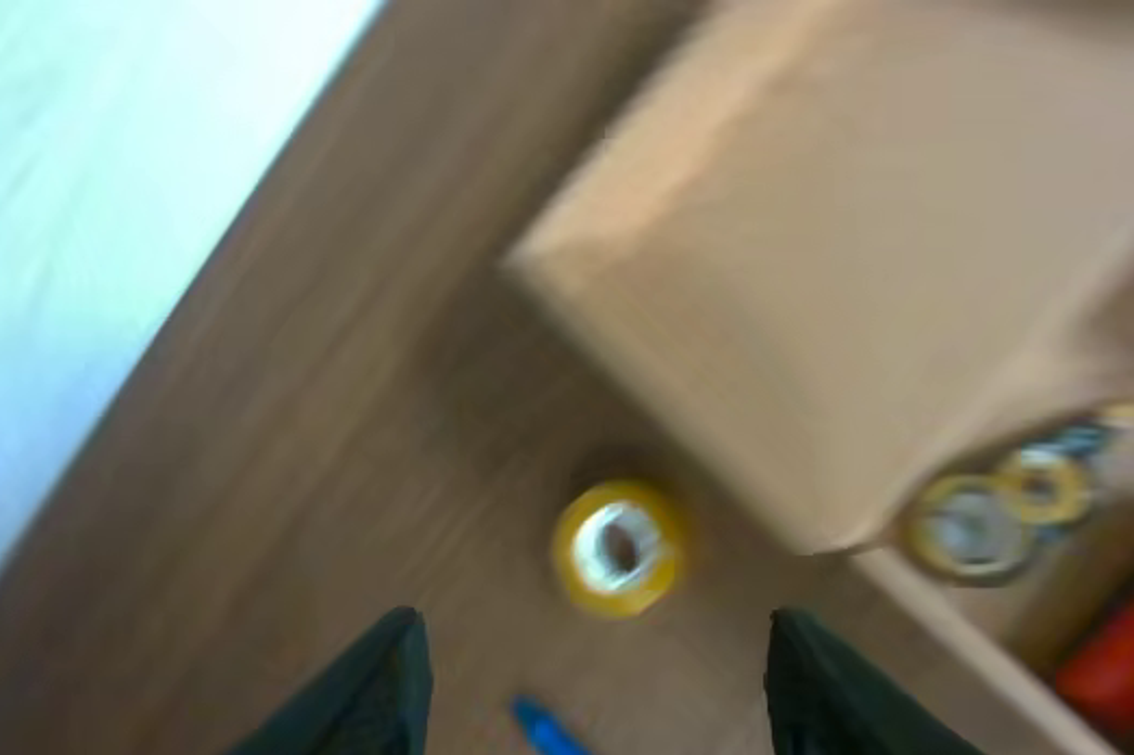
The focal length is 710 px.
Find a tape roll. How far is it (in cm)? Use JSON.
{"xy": [616, 541], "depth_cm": 31.5}
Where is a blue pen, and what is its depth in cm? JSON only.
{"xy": [549, 738], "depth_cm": 32.6}
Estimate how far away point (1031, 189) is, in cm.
20.9
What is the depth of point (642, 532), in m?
0.31
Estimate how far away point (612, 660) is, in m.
0.33
